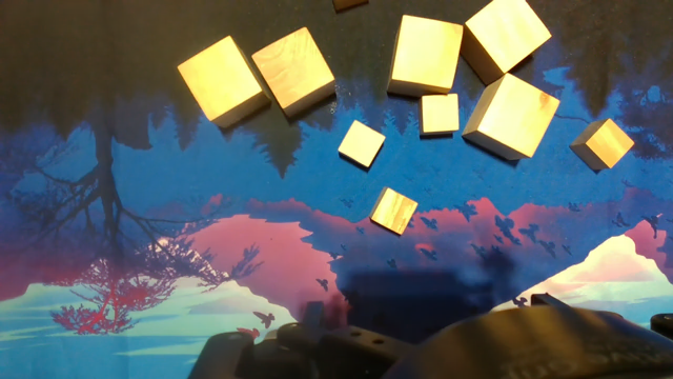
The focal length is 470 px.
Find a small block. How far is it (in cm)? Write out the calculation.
Position in the image: (393, 210)
Opposite edges: (377, 202), (410, 219)
Apparent size = √((410 - 377)² + (219 - 202)²) = 37 px
Actual size ≈ 3.1 cm
Depth = focal length · actual size / apparent size = 470 · 3.1 / 37 = 39.4 cm
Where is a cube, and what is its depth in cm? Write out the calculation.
Position in the image: (426, 53)
Opposite edges: (393, 53), (456, 64)
Apparent size = √((456 - 393)² + (64 - 53)²) = 64 px
Actual size ≈ 5.0 cm
Depth = focal length · actual size / apparent size = 470 · 5.0 / 64 = 36.7 cm
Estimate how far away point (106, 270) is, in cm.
42.7
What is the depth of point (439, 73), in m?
0.375
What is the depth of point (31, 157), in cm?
42.5
